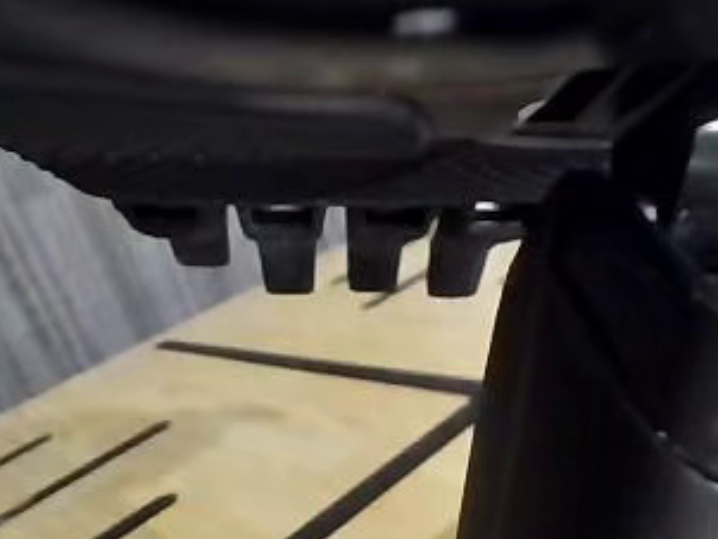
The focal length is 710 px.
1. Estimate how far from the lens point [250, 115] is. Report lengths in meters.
0.056 m or so.
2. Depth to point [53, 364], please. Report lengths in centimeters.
Looks like 74.2 cm.
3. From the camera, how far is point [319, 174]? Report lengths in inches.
That's 3.0 in.
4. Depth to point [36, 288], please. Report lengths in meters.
It's about 0.741 m away.
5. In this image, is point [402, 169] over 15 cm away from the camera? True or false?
false
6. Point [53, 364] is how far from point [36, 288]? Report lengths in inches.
approx 3.2 in
